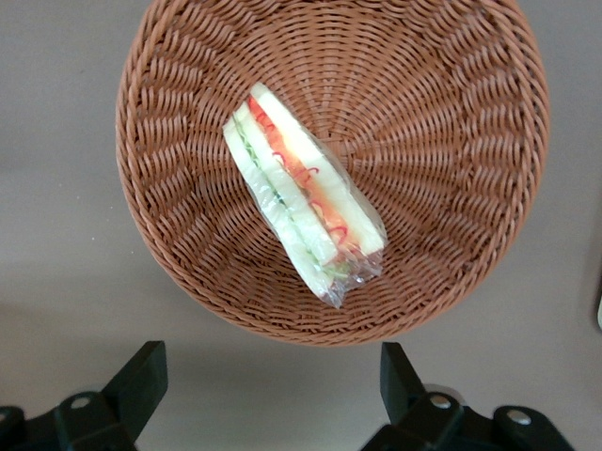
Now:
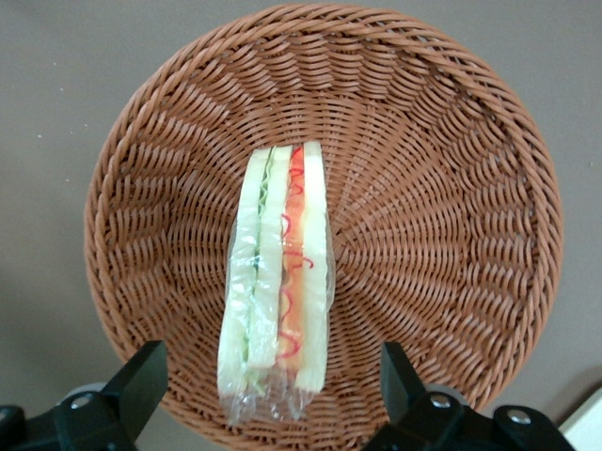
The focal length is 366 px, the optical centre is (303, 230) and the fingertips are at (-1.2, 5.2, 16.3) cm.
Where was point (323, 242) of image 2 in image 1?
[314, 149]
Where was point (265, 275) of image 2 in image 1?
[290, 201]
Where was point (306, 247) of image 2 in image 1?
[304, 161]
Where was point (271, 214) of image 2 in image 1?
[265, 160]
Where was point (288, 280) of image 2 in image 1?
[309, 193]
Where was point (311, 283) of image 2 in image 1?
[325, 181]
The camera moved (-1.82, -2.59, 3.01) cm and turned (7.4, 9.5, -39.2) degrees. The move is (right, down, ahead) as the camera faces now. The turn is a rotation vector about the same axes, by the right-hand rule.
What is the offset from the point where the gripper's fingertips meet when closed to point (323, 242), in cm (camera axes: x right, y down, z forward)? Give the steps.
In image 1: (314, 149)
Lens distortion: small
Without the rotation = (314, 149) rotated by (-7.4, -9.5, 39.2) degrees = (290, 199)
Parallax in y = 199 - 242 = -43 px
Pixels from centre = 199 - 230 = -31 px
Depth = (focal length · move down - pixels from centre · move ahead) / parallax = (366 · (-2.59) - (-31) · 3.01) / (-43) = (-947.94 - (-93.31)) / (-43) = -854.63 / (-43) = 19.9 cm
Right of the camera = (x - centre x) · depth / focal length = (323 - 303) · 19.9 / 366 = 1.1 cm
Down from the camera = (y - centre y) · depth / focal length = (242 - 230) · 19.9 / 366 = 0.7 cm
Offset = (right, down, depth) - fingertips = (1.1, 0.7, 19.9) - (-1.2, 5.2, 16.3) = (2.3, -4.5, 3.6) cm
Between the fingers? no
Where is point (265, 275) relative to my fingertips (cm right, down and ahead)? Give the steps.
In image 1: (290, 201)
Lens distortion: small
Without the rotation = (290, 201) rotated by (-7.4, -9.5, 39.2) degrees = (239, 223)
Parallax in y = 223 - 275 = -52 px
Pixels from centre = 223 - 230 = -7 px
Depth = (focal length · move down - pixels from centre · move ahead) / parallax = (366 · (-2.59) - (-7) · 3.01) / (-52) = (-947.94 - (-21.07)) / (-52) = -926.87 / (-52) = 17.8 cm
Right of the camera = (x - centre x) · depth / focal length = (265 - 303) · 17.8 / 366 = -1.8 cm
Down from the camera = (y - centre y) · depth / focal length = (275 - 230) · 17.8 / 366 = 2.2 cm
Offset = (right, down, depth) - fingertips = (-1.8, 2.2, 17.8) - (-1.2, 5.2, 16.3) = (-0.6, -3.0, 1.5) cm
Between the fingers? no
